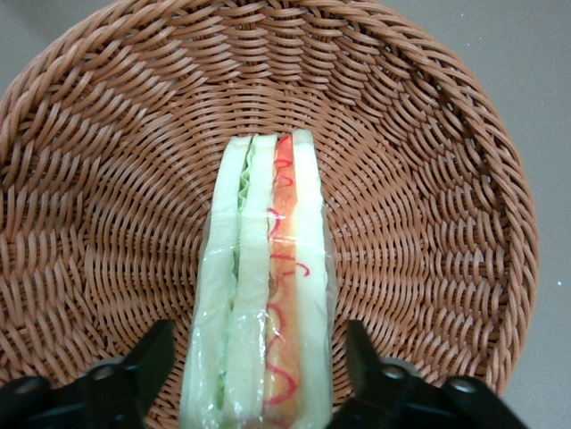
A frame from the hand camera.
Seen from the camera, of the spot at pixel [388, 397] and the spot at pixel [28, 199] the further one is the spot at pixel [28, 199].
Comparing the spot at pixel [58, 349] and the spot at pixel [248, 275], the smaller distance from the camera belongs to the spot at pixel [248, 275].
Straight-line distance, the spot at pixel [28, 199] to the spot at pixel [388, 397]: 0.199 m.
distance from the spot at pixel [2, 224] to the spot at pixel [248, 275] is roughly 0.140 m
Seen from the camera, the spot at pixel [382, 67] lies at a depth of 0.185 m.
The distance between the lens and the spot at pixel [2, 224] is 0.177 m.
